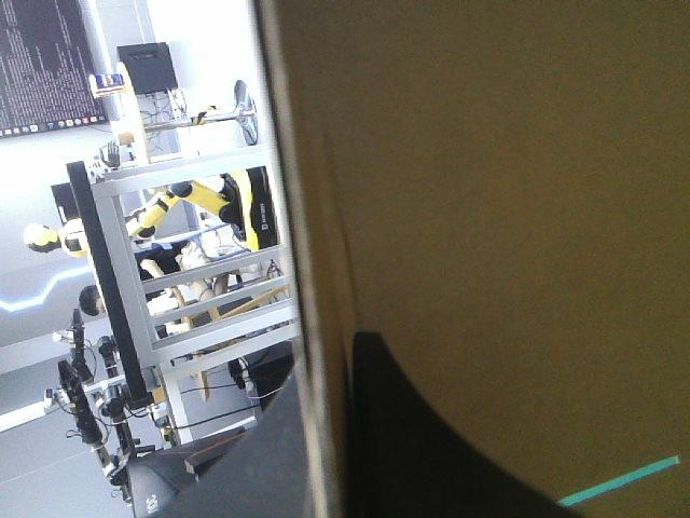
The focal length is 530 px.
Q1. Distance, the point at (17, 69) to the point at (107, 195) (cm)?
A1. 317 cm

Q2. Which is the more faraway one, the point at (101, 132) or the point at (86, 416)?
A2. The point at (101, 132)

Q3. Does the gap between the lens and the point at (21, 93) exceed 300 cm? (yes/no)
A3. Yes

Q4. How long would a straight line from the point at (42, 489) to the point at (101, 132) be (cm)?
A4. 244 cm

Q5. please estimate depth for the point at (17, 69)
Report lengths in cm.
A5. 389 cm

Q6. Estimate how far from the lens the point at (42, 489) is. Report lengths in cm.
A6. 287 cm

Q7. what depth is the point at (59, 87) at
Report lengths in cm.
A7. 398 cm

